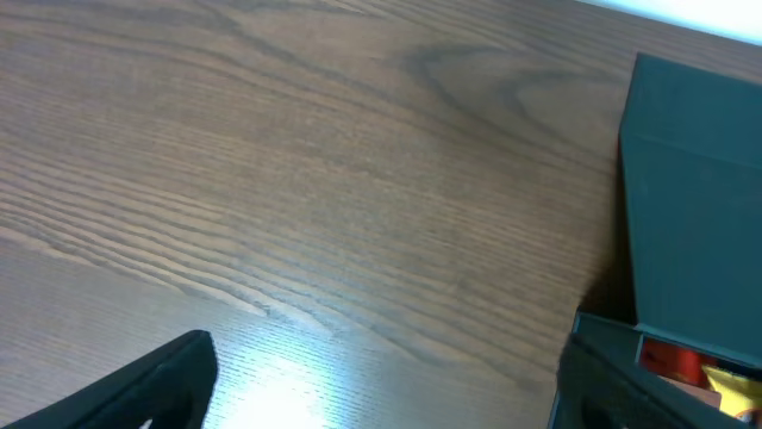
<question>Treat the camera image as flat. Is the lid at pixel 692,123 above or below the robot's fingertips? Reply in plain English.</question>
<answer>In the camera image, the lid at pixel 692,123 is above the robot's fingertips.</answer>
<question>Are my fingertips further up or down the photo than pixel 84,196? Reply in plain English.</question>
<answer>In the photo, the fingertips appear further down.</answer>
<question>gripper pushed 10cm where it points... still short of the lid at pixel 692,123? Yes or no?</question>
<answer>yes</answer>
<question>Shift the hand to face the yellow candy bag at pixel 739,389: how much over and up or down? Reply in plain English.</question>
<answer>That's 26.7cm to the right and 17.1cm down.</answer>
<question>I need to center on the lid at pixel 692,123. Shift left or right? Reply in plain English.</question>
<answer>From what I can see, right.</answer>
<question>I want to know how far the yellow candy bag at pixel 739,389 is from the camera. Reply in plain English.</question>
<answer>28.7cm from the camera.</answer>
